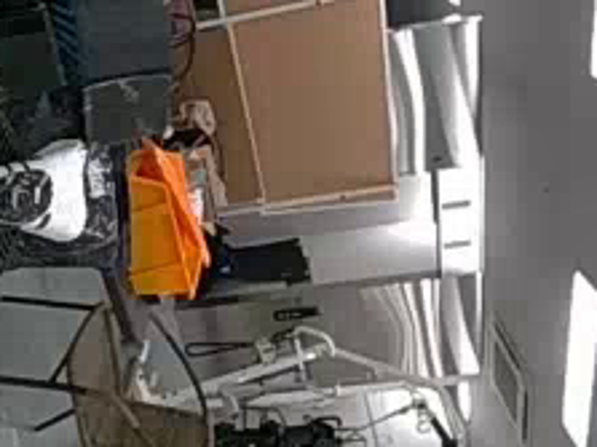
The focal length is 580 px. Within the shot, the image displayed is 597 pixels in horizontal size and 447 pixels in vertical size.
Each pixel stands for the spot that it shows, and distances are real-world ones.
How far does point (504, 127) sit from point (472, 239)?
3.152ft

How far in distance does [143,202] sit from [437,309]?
438.4 cm

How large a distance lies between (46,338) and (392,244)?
340.6 centimetres

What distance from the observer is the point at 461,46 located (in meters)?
4.24

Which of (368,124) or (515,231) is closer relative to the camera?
(368,124)

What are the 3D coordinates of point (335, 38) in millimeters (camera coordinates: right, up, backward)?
(202, 1050, -3317)

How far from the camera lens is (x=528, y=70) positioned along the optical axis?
12.488 feet

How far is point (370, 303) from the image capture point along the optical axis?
528.2 centimetres

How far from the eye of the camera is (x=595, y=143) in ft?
10.55

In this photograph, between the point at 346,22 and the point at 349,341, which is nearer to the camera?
the point at 346,22

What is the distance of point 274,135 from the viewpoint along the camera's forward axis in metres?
3.54

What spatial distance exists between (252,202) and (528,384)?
2471 mm

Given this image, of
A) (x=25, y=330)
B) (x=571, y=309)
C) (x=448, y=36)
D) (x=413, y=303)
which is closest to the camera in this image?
(x=25, y=330)

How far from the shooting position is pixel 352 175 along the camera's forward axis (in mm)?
3736

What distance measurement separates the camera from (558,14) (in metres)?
3.37

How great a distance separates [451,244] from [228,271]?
73.70 inches

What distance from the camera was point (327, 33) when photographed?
129.70 inches

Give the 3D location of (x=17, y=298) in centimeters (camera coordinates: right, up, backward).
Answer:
(-107.6, -29.2, -210.6)

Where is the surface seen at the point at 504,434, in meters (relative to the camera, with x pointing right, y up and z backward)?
(1.648, -1.726, -5.180)

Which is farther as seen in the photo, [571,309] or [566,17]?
[571,309]

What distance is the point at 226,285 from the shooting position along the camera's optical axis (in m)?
5.21

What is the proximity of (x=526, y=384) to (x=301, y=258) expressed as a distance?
195.8 centimetres

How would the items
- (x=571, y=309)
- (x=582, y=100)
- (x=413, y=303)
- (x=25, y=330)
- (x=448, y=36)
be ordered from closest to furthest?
(x=25, y=330) → (x=582, y=100) → (x=571, y=309) → (x=448, y=36) → (x=413, y=303)
